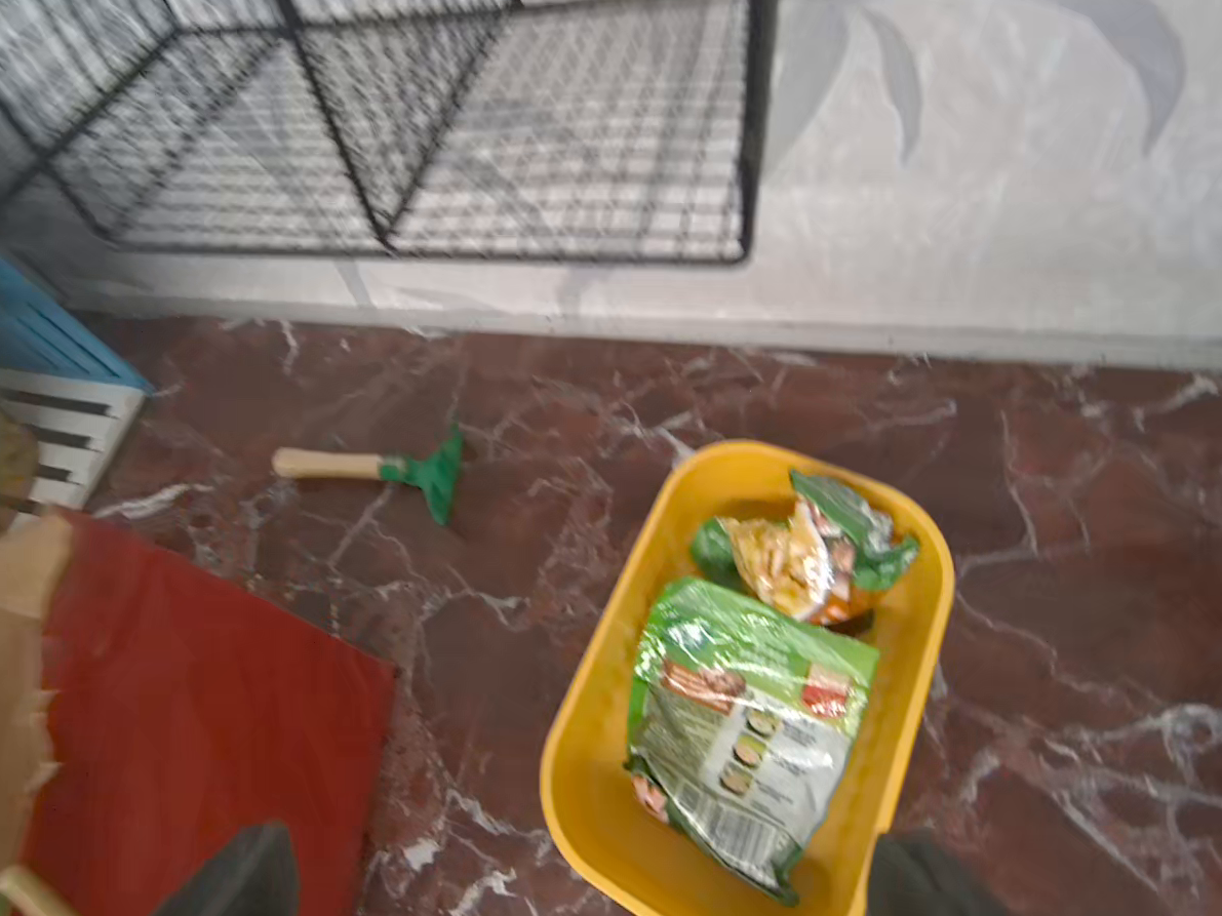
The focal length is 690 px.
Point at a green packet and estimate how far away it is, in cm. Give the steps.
Position in the image: (752, 689)
Edge pixels: (631, 700), (840, 776)
Apparent size = sqrt((840 - 631)^2 + (776 - 700)^2) = 222 px
Actual size: about 12.1 cm
Distance = focal length * actual size / apparent size = 690 * 12.1 / 222 = 37.6 cm
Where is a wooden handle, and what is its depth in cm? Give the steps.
Position in the image: (293, 463)
Edge pixels: (273, 462), (382, 464)
Apparent size = sqrt((382 - 273)^2 + (464 - 462)^2) = 109 px
Actual size: about 8.9 cm
Distance = focal length * actual size / apparent size = 690 * 8.9 / 109 = 56.3 cm
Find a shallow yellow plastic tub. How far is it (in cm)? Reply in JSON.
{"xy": [648, 869], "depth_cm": 36.1}
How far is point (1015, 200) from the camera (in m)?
0.434
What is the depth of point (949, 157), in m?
0.419
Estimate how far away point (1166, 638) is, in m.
0.392
